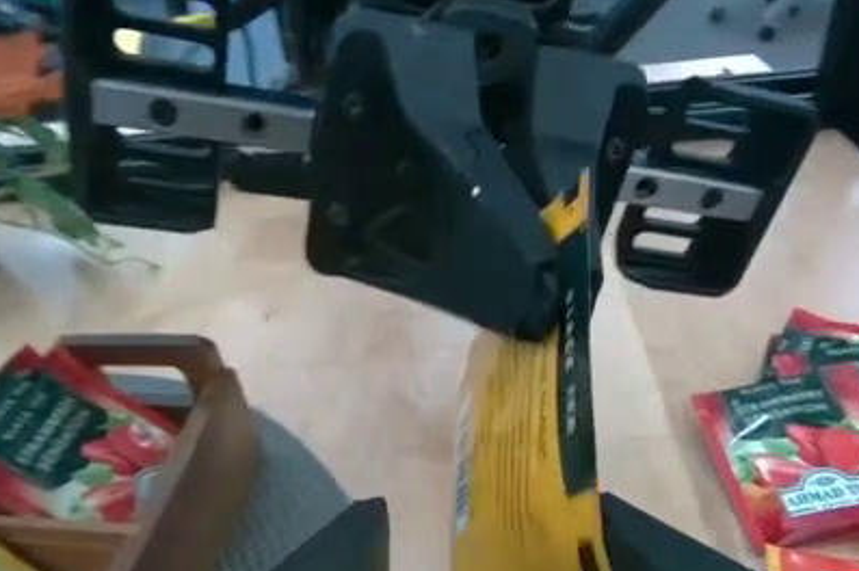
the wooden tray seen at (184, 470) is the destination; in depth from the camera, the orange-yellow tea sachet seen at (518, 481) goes farther
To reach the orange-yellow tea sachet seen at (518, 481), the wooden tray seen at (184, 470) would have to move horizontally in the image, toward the right.
